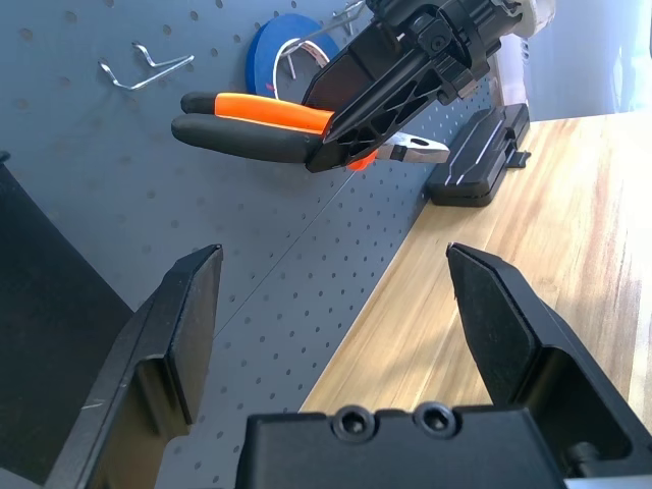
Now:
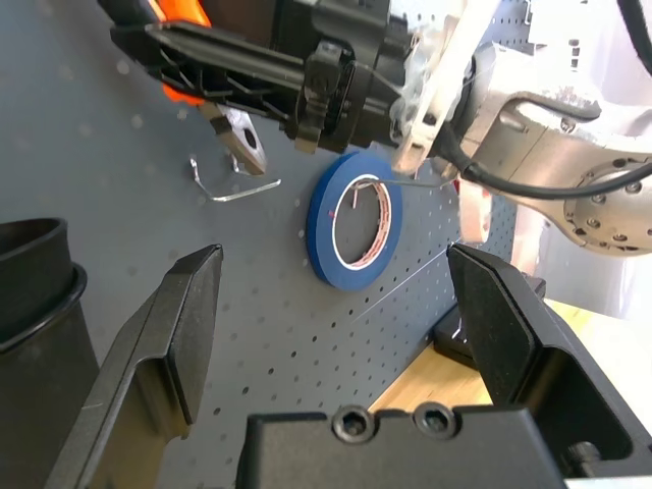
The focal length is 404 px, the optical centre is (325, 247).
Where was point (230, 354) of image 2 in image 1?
[224, 247]
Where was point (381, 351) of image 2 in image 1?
[377, 216]
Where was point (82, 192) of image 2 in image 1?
[10, 123]
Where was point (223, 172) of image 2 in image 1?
[140, 69]
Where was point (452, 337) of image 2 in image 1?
[445, 184]
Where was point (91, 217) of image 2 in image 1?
[31, 146]
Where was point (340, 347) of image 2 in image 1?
[333, 219]
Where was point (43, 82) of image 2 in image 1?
out of view
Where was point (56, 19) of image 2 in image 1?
out of view
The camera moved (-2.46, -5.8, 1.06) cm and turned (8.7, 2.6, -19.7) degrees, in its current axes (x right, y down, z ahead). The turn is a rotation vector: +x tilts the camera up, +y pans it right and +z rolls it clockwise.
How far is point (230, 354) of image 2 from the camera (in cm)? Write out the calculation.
Match in image 1: (224, 247)
Lens distortion: small
Without the rotation = (224, 247) rotated by (-8.7, -2.6, 19.7) degrees = (200, 270)
Parallax in y = 270 - 354 = -84 px
Pixels from centre = 270 - 247 = 23 px
Depth = (focal length × move down - pixels from centre × move ahead) / parallax = (404 × (-5.8) - 23 × 1.06) / (-84) = (-2343.2 - 24.38) / (-84) = -2367.58 / (-84) = 28.2 cm
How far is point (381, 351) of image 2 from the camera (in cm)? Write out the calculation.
Match in image 1: (377, 216)
Lens distortion: small
Without the rotation = (377, 216) rotated by (-8.7, -2.6, 19.7) degrees = (356, 292)
Parallax in y = 292 - 351 = -59 px
Pixels from centre = 292 - 247 = 45 px
Depth = (focal length × move down - pixels from centre × move ahead) / parallax = (404 × (-5.8) - 45 × 1.06) / (-59) = (-2343.2 - 47.7) / (-59) = -2390.9 / (-59) = 40.5 cm
